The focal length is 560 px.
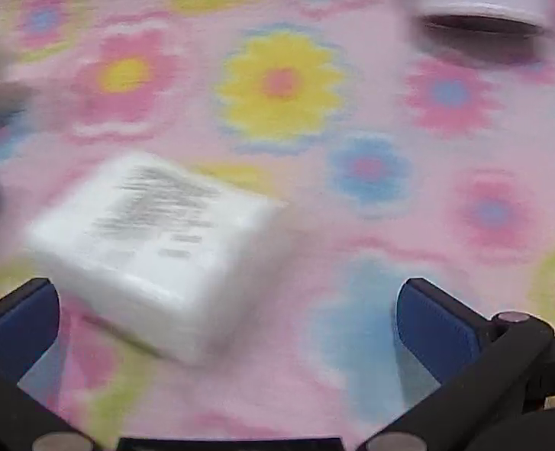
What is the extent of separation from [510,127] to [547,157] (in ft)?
0.066

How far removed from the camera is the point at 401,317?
136 millimetres

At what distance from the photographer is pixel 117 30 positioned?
0.803ft

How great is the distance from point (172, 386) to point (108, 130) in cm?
10.9

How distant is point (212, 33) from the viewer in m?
0.242

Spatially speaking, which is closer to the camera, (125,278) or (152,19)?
(125,278)

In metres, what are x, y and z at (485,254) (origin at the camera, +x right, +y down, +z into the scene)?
(0.067, 0.011, 0.175)

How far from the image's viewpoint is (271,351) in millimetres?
159

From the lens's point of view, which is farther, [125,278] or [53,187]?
[53,187]

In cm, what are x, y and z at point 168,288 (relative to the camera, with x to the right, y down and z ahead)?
(-2.6, 1.6, 13.6)

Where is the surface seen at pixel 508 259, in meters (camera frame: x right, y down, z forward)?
(0.074, 0.013, 0.173)

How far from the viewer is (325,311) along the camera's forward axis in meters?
0.167

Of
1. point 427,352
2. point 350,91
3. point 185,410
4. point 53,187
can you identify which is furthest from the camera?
point 350,91

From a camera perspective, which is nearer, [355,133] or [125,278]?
[125,278]

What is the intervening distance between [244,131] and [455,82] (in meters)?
0.090

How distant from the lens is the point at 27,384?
150 millimetres

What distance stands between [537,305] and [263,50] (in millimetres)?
152

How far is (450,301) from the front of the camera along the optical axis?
118 mm

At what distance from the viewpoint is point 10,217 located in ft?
0.619

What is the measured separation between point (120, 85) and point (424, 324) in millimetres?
166

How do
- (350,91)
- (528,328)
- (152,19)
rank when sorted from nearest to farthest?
(528,328)
(350,91)
(152,19)

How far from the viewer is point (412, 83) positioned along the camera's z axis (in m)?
0.224

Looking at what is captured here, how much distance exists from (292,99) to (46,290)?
133mm
